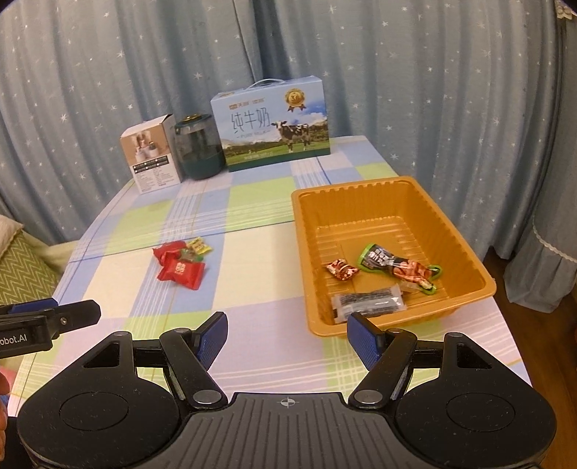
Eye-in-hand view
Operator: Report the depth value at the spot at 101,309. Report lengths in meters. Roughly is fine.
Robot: 0.39
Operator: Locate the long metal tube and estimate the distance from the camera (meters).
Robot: Not in frame.
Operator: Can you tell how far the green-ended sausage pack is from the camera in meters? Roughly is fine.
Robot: 0.34
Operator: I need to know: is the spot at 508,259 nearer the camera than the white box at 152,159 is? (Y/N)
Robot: N.
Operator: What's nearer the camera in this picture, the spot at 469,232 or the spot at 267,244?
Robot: spot at 267,244
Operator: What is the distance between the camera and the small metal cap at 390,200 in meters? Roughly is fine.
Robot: Can't see any small metal cap.
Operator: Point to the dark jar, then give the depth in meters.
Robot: 198,152, 0.67 m
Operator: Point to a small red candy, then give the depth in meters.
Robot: 341,269, 0.37 m
